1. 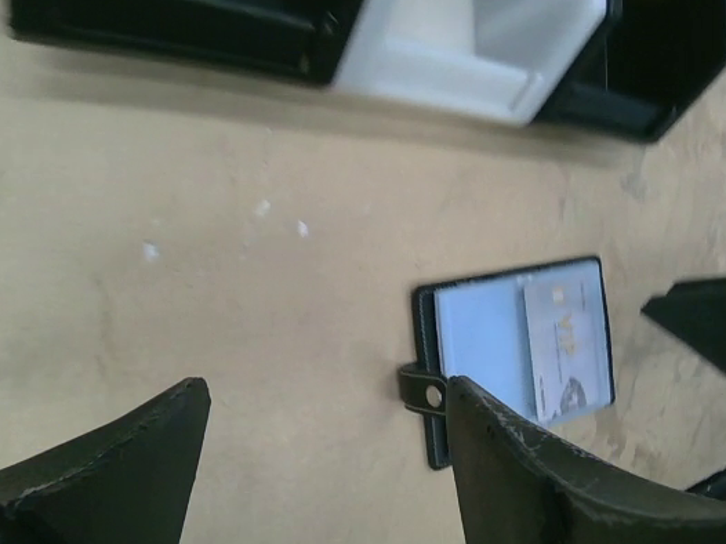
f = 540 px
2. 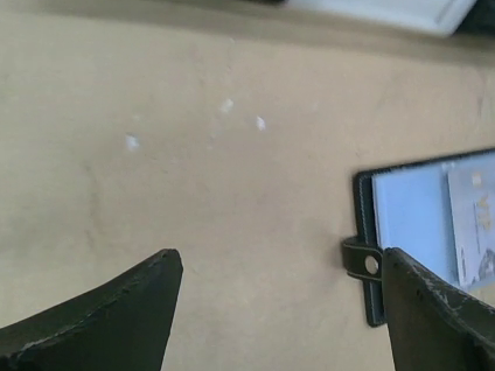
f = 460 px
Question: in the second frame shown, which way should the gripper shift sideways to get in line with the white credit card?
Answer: right

